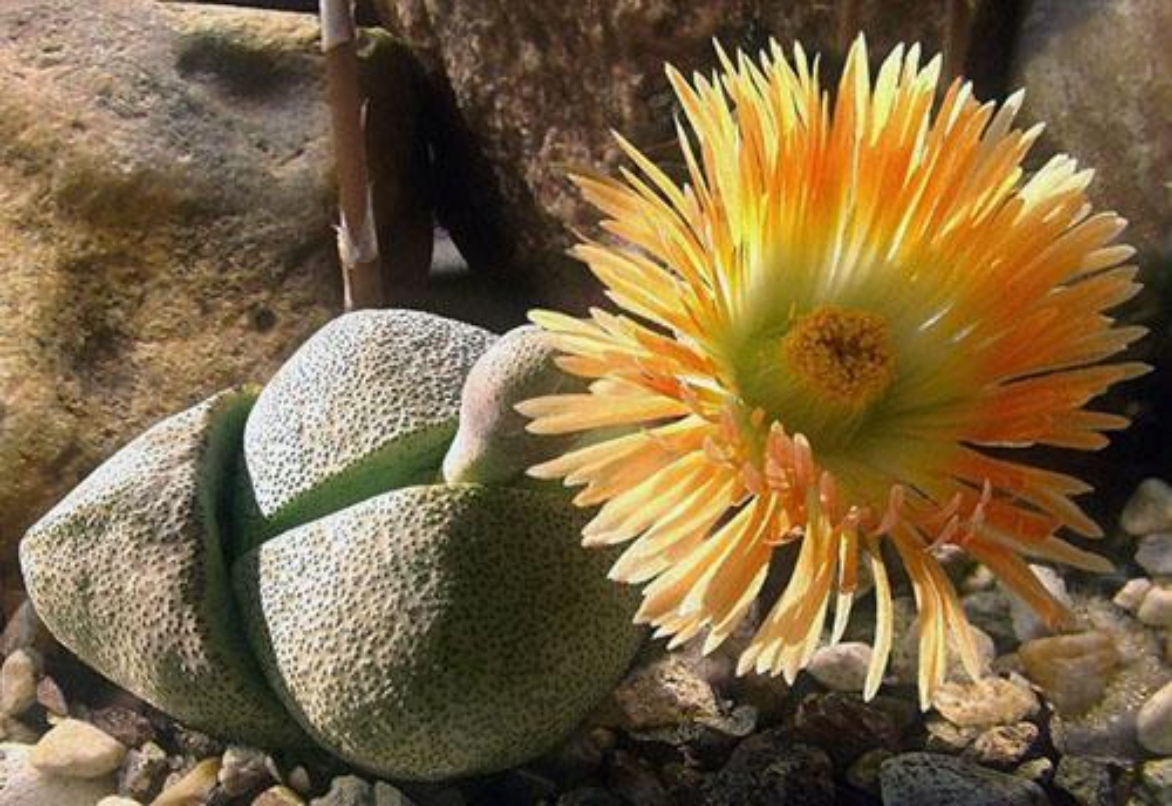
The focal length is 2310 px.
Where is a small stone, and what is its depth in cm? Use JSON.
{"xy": [985, 701], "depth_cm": 27.4}
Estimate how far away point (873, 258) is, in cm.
24.9
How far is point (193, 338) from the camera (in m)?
0.322
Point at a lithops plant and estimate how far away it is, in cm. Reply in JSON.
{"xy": [341, 561], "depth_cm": 24.9}
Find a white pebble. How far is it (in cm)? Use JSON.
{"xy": [78, 750], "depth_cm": 27.9}
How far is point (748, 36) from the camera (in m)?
0.299
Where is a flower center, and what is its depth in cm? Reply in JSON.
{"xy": [840, 354], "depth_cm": 24.3}
